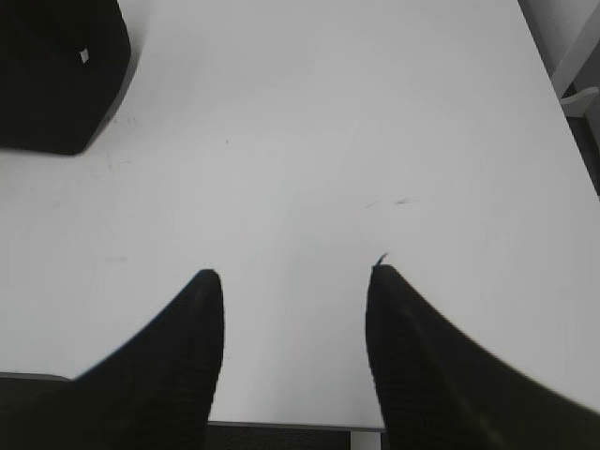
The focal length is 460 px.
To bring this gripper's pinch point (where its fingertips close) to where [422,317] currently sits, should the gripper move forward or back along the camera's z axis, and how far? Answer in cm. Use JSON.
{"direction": "back", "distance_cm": 2.9}

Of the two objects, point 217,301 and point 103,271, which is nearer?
point 217,301

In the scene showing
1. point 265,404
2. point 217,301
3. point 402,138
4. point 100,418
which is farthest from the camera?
point 402,138

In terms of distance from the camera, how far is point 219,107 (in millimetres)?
415

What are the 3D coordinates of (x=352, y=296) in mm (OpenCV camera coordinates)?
(35, 62, 319)

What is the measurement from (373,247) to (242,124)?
16.0 cm

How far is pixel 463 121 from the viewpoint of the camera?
40.7 centimetres

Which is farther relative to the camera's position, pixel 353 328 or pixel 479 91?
pixel 479 91

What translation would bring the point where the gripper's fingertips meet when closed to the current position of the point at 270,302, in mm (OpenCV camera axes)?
(-21, 40, 196)

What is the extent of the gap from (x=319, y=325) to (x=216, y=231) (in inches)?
4.15

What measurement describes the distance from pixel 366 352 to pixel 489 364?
23.3 centimetres

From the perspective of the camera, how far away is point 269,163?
381 millimetres

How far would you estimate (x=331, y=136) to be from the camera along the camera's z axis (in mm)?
398

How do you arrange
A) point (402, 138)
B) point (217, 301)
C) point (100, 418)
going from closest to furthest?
point (100, 418)
point (217, 301)
point (402, 138)

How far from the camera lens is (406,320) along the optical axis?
0.09 meters

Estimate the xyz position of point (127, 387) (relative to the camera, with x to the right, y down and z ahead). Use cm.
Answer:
(-2.6, 2.7, 6.9)

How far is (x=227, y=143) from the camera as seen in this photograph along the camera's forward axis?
0.39 m

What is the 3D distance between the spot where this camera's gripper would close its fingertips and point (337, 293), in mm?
204

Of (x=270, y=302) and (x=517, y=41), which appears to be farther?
(x=517, y=41)

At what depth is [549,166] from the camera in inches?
15.03

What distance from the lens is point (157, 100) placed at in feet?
1.37

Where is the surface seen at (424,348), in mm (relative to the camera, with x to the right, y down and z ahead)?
(22, 25, 81)

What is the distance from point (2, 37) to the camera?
30.8 cm

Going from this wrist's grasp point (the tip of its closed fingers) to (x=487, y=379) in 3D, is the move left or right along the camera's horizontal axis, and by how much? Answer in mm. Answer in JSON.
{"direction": "right", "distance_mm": 30}

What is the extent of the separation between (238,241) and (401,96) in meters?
0.20

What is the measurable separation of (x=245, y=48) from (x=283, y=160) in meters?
0.15

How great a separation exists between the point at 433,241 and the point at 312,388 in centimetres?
13.8
